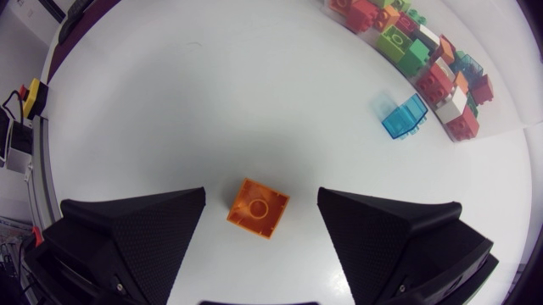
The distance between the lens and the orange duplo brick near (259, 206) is 0.12 meters.
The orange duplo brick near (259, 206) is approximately 0.03 meters in width.
